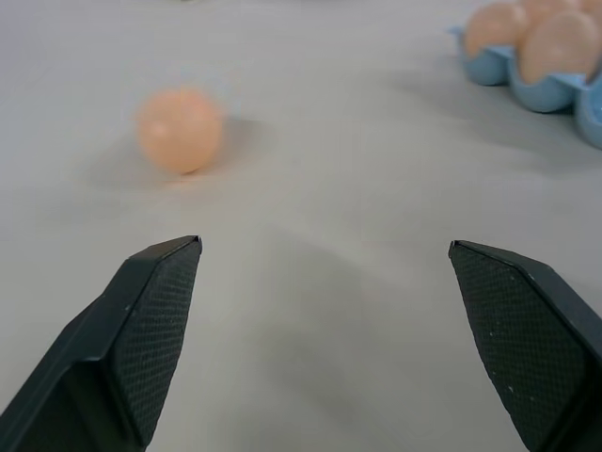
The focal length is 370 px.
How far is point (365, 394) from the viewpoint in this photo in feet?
0.313

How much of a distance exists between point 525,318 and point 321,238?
85 millimetres

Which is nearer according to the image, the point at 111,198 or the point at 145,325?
the point at 145,325

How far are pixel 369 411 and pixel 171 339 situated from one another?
0.051 metres

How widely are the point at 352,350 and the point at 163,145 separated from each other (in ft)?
0.422

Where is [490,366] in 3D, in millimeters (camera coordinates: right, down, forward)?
(41, 30, 80)

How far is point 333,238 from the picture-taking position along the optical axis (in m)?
0.146

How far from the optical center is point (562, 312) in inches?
2.47

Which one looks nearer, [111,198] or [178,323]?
[178,323]

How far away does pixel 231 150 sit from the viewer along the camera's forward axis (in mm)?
192

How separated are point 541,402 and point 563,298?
19 mm

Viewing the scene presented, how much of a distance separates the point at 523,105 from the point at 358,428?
0.680 feet

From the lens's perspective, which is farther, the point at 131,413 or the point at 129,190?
the point at 129,190

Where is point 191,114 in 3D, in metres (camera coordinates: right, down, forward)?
(-0.052, -0.054, 0.176)

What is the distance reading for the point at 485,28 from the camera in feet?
0.754

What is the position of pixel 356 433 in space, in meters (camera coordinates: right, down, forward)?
(0.013, 0.048, 0.086)

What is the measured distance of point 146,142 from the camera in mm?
177

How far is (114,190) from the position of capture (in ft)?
0.563

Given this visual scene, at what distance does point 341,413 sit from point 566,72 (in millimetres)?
215

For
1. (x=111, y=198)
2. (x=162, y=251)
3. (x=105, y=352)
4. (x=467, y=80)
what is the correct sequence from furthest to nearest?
1. (x=467, y=80)
2. (x=111, y=198)
3. (x=162, y=251)
4. (x=105, y=352)

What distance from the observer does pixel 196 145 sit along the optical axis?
178mm

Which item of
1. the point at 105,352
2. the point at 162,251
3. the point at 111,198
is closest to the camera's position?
the point at 105,352

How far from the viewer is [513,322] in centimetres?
7.3
